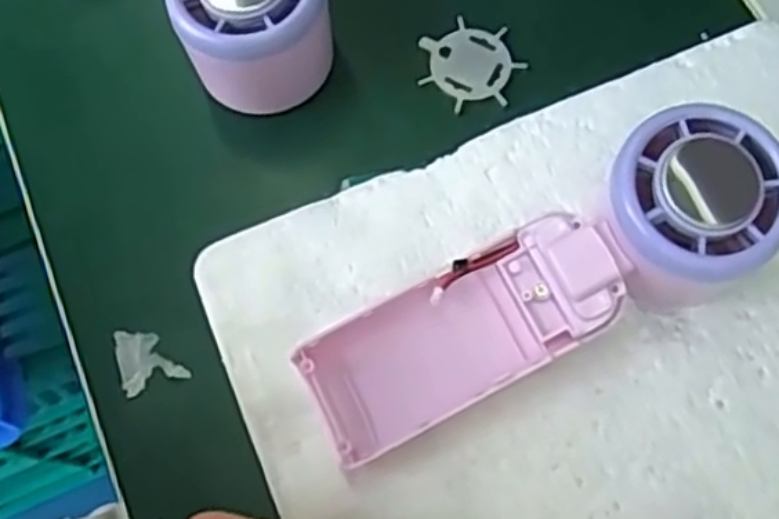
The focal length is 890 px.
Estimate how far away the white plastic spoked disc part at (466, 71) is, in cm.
36.0
